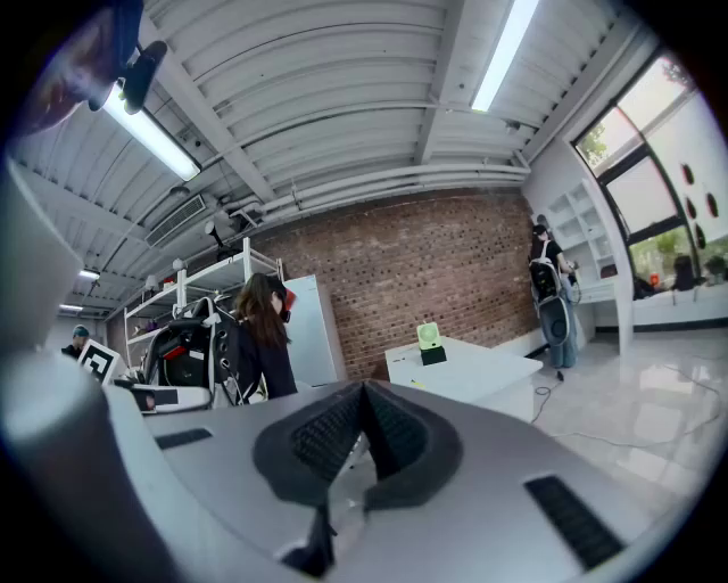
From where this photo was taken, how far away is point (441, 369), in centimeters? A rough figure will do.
approx. 83cm
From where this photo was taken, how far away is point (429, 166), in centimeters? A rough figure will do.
approx. 163cm
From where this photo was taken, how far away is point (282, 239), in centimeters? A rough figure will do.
approx. 203cm
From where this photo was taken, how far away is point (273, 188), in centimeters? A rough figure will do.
approx. 183cm
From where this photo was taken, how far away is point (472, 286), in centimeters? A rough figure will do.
approx. 190cm
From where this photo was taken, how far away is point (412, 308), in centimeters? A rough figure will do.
approx. 188cm
